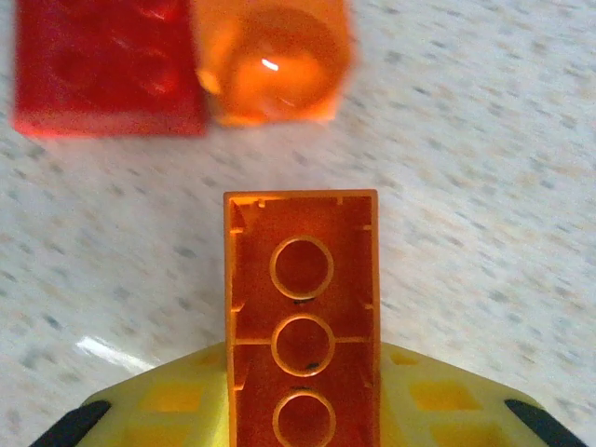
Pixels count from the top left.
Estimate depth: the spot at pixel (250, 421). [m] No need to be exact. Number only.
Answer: 0.08
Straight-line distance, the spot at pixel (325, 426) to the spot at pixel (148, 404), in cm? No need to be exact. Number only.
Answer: 4
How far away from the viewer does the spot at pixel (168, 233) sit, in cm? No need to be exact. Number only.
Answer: 10
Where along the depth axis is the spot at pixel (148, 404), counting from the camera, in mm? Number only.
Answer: 64
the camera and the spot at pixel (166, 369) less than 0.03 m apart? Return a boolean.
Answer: false
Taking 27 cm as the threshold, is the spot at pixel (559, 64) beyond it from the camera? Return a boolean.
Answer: false
